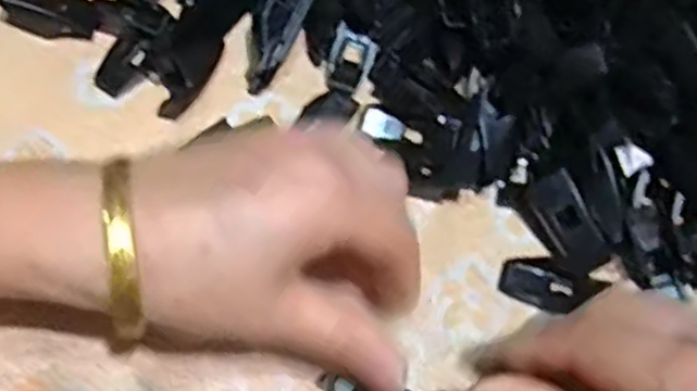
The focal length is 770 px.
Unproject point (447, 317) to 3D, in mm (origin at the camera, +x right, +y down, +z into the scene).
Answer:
(38, 47, 301)

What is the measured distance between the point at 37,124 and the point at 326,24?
13.5cm

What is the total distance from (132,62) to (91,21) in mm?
33

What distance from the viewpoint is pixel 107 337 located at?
286 mm

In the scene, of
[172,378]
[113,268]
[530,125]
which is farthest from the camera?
[530,125]

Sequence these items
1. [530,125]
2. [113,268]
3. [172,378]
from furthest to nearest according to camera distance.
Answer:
1. [530,125]
2. [172,378]
3. [113,268]

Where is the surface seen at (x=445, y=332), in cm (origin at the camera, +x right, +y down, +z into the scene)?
(3.7, 5.3, 29.9)

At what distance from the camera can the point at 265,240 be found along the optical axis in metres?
0.224

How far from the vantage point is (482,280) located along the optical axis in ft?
1.012

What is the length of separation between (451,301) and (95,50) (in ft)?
0.631

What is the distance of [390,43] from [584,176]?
101mm

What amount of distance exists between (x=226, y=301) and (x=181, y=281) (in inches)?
0.61

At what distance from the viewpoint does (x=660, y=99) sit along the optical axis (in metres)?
0.315

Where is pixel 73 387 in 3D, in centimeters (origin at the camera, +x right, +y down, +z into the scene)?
(-9.9, 6.9, 27.3)

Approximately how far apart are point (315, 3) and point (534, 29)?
0.317ft

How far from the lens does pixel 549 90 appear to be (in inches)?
12.43

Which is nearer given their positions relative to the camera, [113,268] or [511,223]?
[113,268]

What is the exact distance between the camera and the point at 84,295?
0.217 m

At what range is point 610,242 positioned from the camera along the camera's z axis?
1.032 ft

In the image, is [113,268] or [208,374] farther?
[208,374]

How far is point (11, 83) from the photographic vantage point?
32.7 cm

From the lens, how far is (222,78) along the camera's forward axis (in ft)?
1.110
